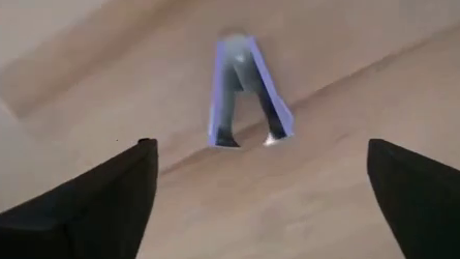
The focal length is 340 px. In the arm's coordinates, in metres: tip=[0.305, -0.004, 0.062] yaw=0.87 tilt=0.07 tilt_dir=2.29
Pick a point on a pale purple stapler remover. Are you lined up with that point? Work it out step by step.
Pale purple stapler remover: pixel (241, 75)
Where the gripper would land: (255, 103)
Error right in the picture ≈ -0.007 m
Error up in the picture ≈ 0.015 m
Picture right, in the arm's axes = (cos(yaw), sin(yaw)) = (cos(0.87), sin(0.87)) = (0.645, 0.764)
Picture up, in the arm's axes = (-sin(yaw), cos(yaw)) = (-0.764, 0.645)
Move = error right * picture right + error up * picture up = -0.007 * (0.645, 0.764) + 0.015 * (-0.764, 0.645) = (-0.016, 0.004) m
New position = tip + move = (0.305, -0.004) + (-0.016, 0.004) = (0.289, 0.000) m
Distance to move = sqrt((-0.016)^2 + 0.004^2) = 0.016 m
Lined up (within 0.02 m)? 0.016 < 0.02, so yes
